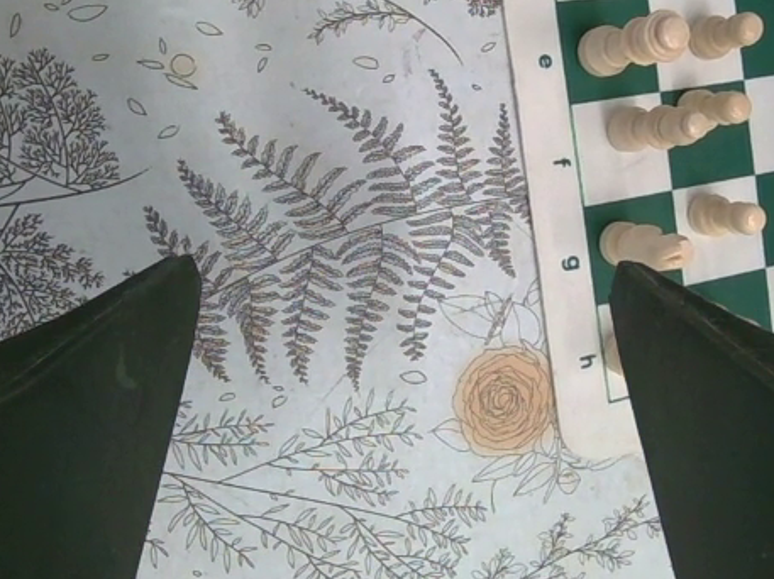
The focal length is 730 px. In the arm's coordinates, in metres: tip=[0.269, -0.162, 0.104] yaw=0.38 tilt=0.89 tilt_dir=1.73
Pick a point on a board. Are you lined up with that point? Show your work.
Board: at (549, 109)
Going straight down, the gripper lands at: (337, 235)
Gap right in the picture ~ 0.076 m
Gap up in the picture ~ 0.044 m
Picture right, in the arm's axes = (cos(yaw), sin(yaw)) = (cos(0.38), sin(0.38)) = (0.929, 0.371)
Picture up, in the arm's axes = (-sin(yaw), cos(yaw)) = (-0.371, 0.929)
Move = gap right * picture right + gap up * picture up = 0.076 * (0.929, 0.371) + 0.044 * (-0.371, 0.929) = (0.054, 0.069) m
Goal = tip + move = (0.269, -0.162) + (0.054, 0.069) = (0.323, -0.093) m
Distance to move = sqrt(0.054**2 + 0.069**2) = 0.088 m
Lined up (within 0.02 m)? 0.088 >= 0.02, so no
